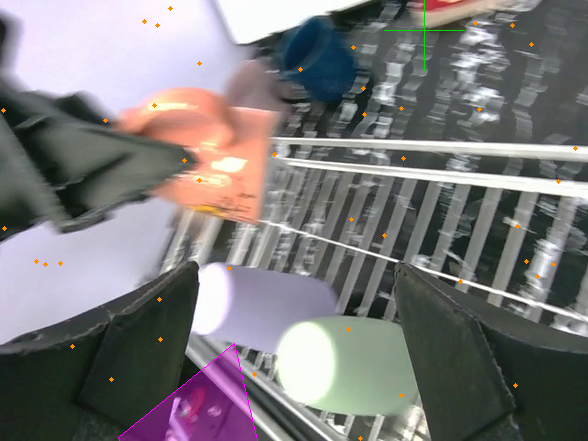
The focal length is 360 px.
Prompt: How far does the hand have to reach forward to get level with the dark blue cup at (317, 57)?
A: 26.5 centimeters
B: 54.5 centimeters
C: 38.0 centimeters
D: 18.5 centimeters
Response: C

